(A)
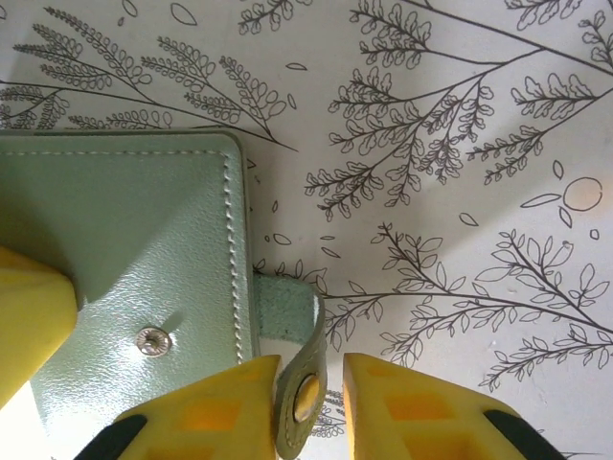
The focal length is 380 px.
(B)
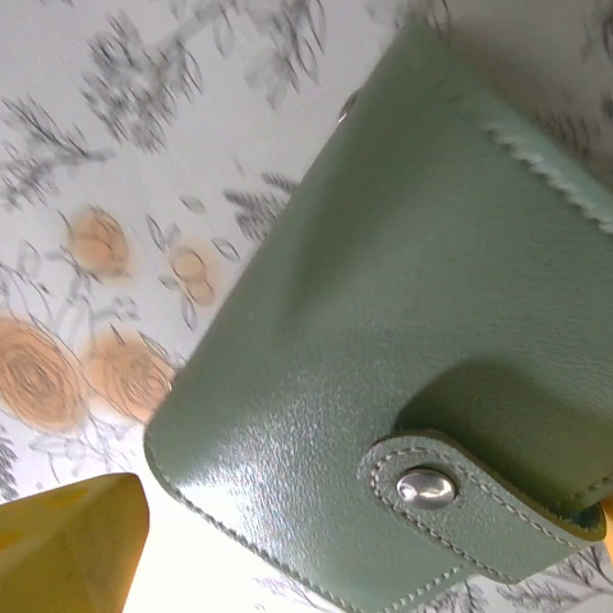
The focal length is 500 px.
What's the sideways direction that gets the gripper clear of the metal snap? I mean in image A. Right
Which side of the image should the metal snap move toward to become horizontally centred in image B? Left
